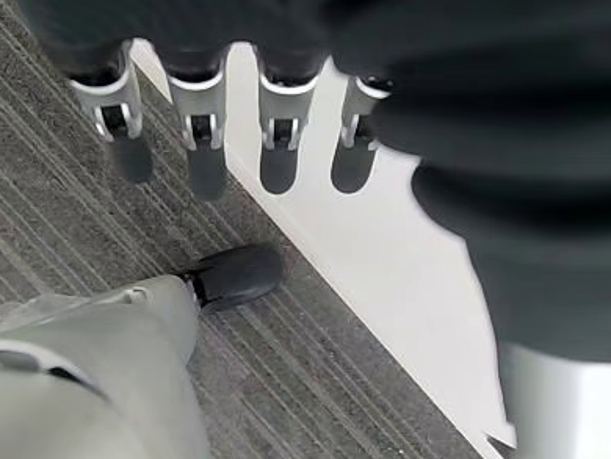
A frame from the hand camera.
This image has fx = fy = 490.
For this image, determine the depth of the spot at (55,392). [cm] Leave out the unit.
11.8

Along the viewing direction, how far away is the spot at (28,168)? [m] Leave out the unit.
0.579

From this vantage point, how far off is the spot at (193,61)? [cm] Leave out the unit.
13.6

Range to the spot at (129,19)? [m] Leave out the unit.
0.068

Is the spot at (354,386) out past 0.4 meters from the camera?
Yep.

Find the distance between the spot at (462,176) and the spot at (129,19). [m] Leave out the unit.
0.048

